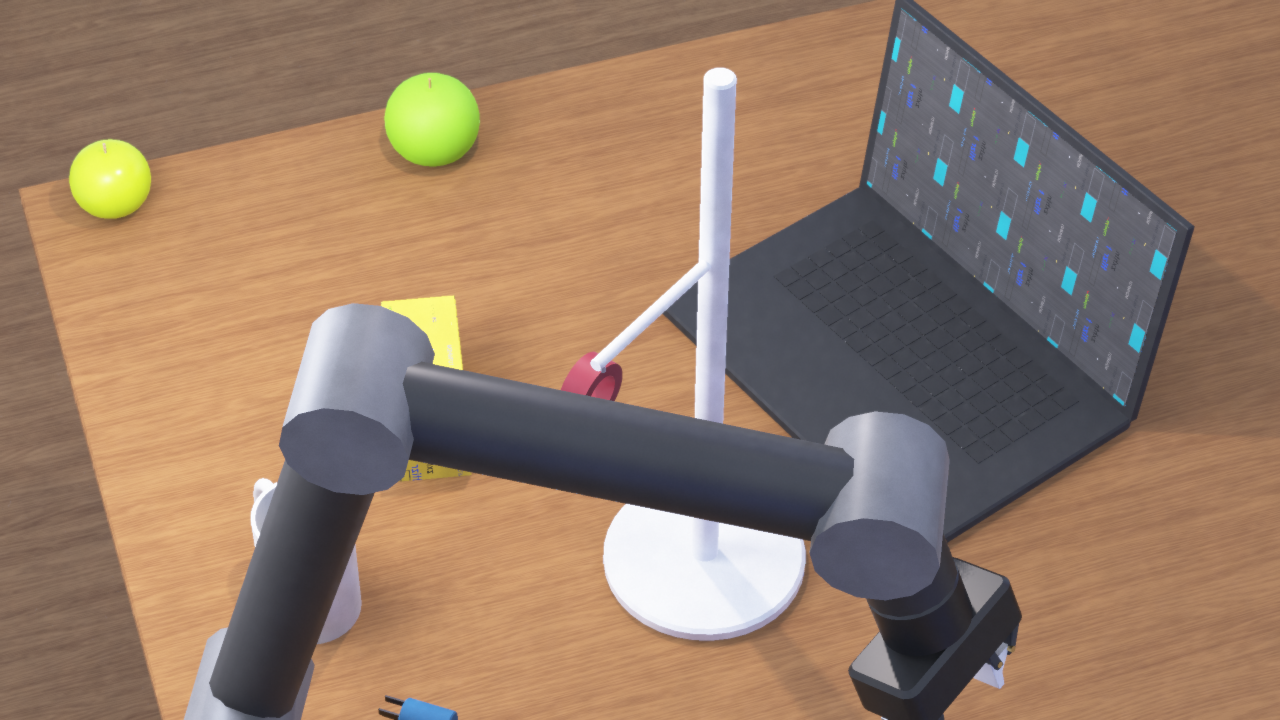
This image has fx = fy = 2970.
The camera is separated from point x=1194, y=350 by 251 centimetres.
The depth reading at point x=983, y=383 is 247 centimetres.
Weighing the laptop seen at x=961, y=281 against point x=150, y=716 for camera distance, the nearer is the laptop seen at x=961, y=281.
